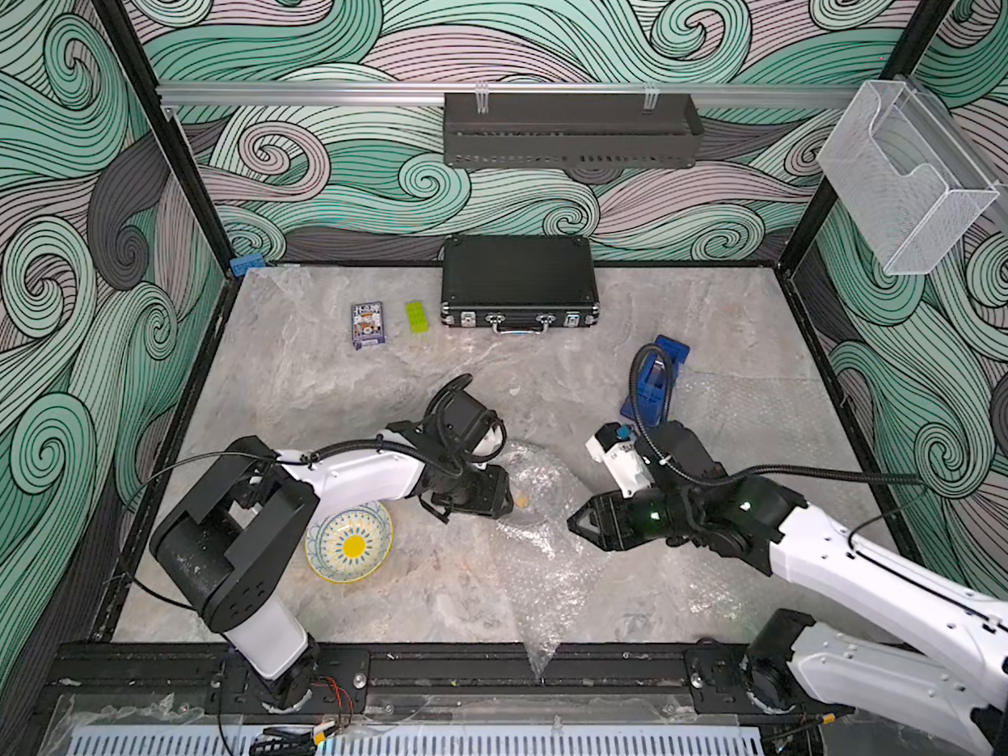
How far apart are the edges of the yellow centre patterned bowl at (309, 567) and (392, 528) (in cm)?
12.1
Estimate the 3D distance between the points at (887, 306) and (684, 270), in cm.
36.8
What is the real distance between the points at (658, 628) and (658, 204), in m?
0.76
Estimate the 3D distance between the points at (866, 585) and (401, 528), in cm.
60.0
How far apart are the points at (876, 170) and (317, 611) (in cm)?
102.0
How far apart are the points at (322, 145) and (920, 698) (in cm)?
108.6
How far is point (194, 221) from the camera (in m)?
1.15
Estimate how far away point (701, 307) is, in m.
1.17
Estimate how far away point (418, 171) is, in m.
1.12
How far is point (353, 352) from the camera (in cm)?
110.1
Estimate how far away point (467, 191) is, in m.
1.16
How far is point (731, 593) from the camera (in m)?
0.81
